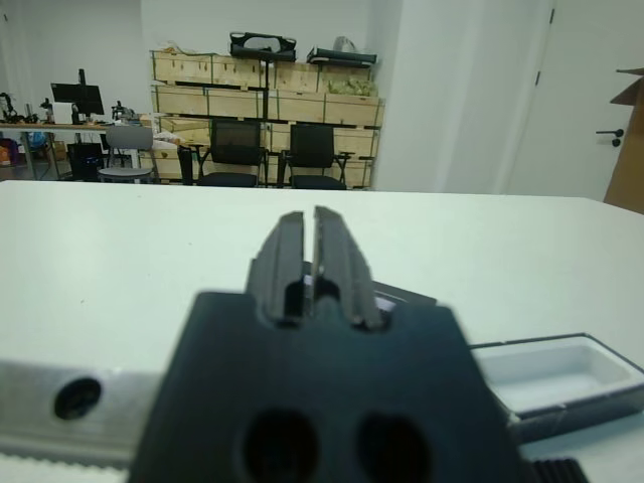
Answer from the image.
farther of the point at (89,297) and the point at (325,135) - the point at (325,135)
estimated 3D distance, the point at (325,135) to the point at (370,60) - 0.85 metres
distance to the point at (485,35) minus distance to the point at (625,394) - 2.27 metres
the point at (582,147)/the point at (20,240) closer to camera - the point at (20,240)
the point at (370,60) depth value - 2.72 metres
